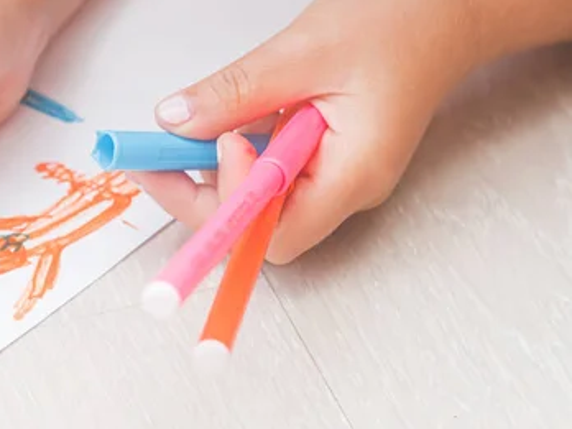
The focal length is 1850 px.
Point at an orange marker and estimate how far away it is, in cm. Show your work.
Position in the image: (239, 286)
Edges: (206, 369), (288, 115)
Span in pixels = √((288 − 206)² + (369 − 115)²) = 267 px
Real span ≈ 6.9 cm
Depth = focal length × real span / span in pixels = 1850 × 6.9 / 267 = 47.8 cm
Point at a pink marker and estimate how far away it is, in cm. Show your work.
Position in the image: (237, 212)
Edges: (150, 313), (321, 114)
Span in pixels = √((321 − 150)² + (313 − 114)²) = 262 px
Real span ≈ 6.9 cm
Depth = focal length × real span / span in pixels = 1850 × 6.9 / 262 = 48.7 cm
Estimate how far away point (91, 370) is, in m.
0.545
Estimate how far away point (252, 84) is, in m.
0.556
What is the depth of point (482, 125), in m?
0.624
